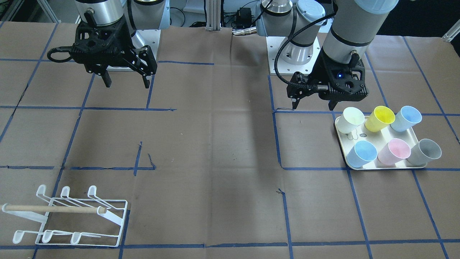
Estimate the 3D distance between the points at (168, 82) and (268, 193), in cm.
59.3
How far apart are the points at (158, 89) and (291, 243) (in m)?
0.743
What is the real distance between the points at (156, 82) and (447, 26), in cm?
216.2
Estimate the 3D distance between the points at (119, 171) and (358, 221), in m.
0.790
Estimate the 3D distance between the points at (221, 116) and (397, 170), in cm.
65.7
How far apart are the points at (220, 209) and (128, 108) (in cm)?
51.8
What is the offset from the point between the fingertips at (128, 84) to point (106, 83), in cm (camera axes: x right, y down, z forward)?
-4.4, 0.1, -1.8
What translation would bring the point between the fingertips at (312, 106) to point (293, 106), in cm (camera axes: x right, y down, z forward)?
-4.9, 0.1, -1.1
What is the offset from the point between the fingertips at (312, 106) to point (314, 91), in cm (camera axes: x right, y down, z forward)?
-1.8, -2.6, -7.1
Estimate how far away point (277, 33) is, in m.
0.968
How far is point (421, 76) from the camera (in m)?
1.117
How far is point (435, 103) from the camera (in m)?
1.046
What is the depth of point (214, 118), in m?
0.952
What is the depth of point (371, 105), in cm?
102.4
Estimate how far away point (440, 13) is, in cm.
186.4
